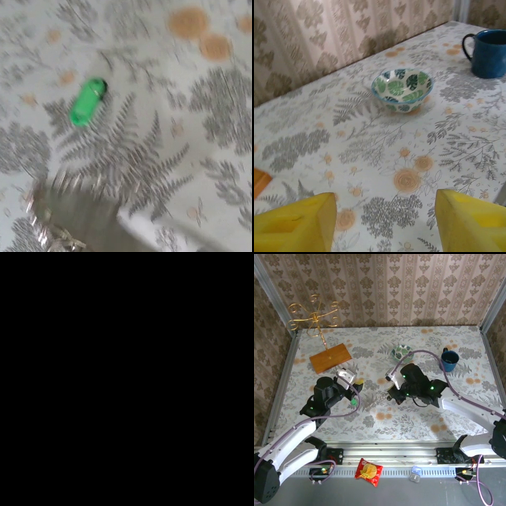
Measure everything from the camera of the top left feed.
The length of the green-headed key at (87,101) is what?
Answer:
Approximately 5.0 cm.
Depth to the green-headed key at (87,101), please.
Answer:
Approximately 29.8 cm.
